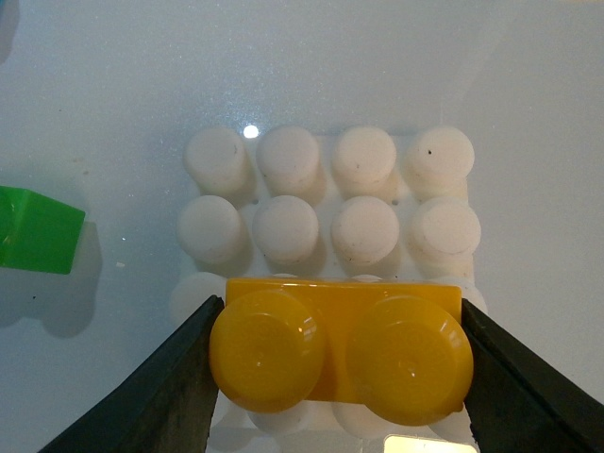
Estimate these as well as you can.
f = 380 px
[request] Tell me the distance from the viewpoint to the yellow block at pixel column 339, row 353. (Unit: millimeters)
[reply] 88mm
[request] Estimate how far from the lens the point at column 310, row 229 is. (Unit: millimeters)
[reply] 150mm
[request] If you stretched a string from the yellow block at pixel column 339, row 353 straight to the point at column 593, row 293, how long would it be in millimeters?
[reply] 143mm
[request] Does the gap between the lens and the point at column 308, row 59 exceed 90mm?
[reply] yes
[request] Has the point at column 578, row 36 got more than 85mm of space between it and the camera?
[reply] yes
